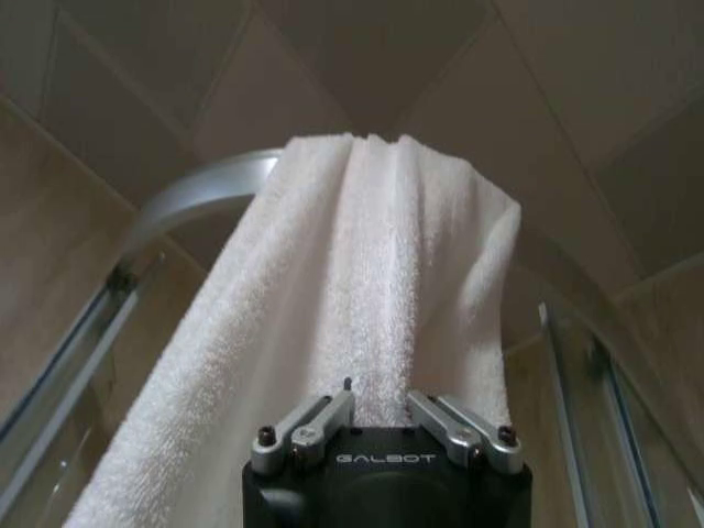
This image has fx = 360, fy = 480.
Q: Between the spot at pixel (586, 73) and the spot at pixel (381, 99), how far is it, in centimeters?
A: 35.4 centimeters
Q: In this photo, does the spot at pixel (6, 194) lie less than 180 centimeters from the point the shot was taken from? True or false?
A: true
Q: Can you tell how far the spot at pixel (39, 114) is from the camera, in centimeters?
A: 85.2 centimeters
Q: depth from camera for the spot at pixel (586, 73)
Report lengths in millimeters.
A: 603 millimeters
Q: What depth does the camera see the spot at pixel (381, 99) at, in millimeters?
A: 687 millimeters
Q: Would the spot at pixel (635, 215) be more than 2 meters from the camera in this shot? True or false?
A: false
